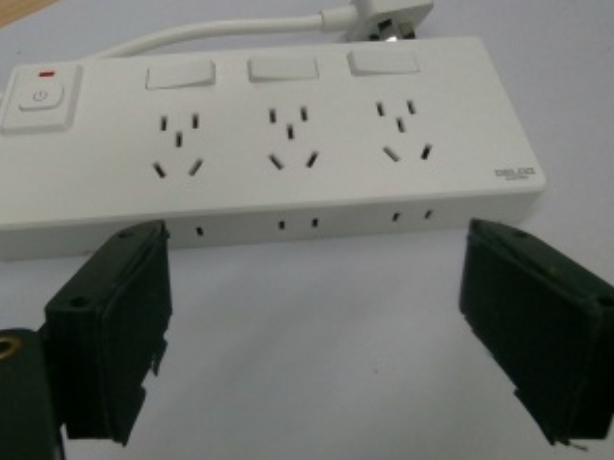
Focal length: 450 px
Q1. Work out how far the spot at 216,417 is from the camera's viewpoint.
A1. around 0.150 m

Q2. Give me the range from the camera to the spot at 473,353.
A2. around 0.166 m

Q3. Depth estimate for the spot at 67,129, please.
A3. around 0.172 m

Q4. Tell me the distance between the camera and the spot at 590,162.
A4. around 0.211 m

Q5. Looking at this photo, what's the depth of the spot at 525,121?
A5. around 0.221 m

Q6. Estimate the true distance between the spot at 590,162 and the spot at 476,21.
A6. around 0.102 m

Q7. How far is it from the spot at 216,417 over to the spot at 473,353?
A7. around 0.093 m

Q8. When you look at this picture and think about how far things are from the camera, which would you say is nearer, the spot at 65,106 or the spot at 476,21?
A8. the spot at 65,106

